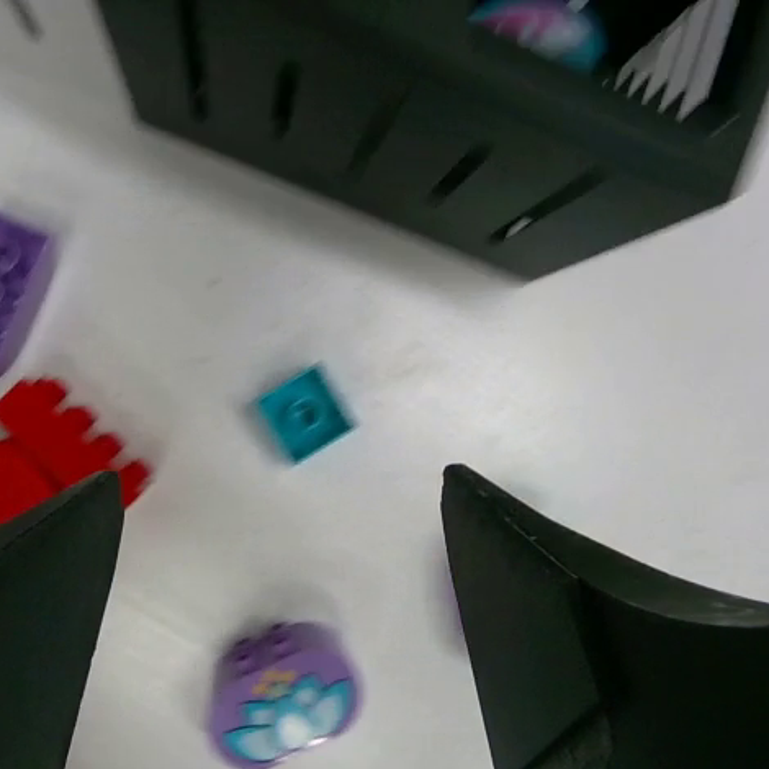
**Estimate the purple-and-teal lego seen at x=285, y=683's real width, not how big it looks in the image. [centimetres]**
I'd put it at 6.0 centimetres.

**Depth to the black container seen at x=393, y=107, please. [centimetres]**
18.7 centimetres from the camera.

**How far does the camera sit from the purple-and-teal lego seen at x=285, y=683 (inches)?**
10.0 inches, roughly.

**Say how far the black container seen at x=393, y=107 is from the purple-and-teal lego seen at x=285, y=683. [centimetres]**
About 21.0 centimetres.

